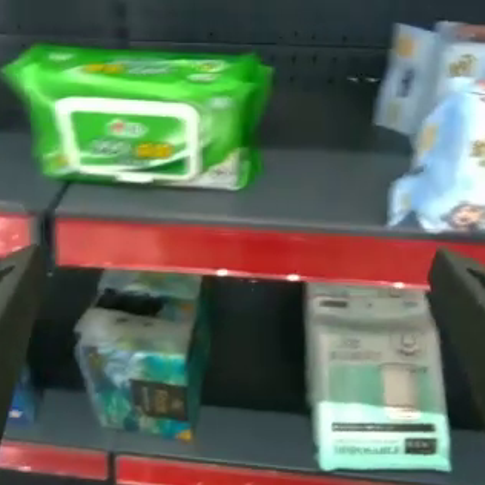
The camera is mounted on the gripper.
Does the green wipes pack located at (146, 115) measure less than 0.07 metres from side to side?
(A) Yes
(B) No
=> B
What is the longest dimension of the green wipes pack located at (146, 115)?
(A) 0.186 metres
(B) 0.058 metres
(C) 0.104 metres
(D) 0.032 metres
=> A
